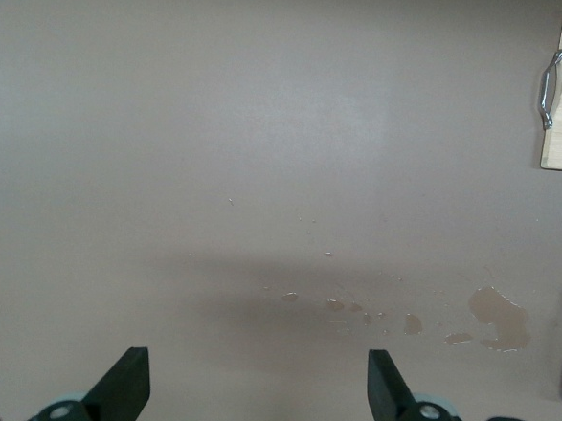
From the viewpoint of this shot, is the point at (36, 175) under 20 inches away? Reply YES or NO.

NO

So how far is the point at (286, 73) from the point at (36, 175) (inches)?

17.5 inches

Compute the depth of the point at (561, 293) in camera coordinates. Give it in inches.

23.3 inches

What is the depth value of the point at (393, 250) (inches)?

23.6 inches

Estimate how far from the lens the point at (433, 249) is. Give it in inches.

23.5 inches

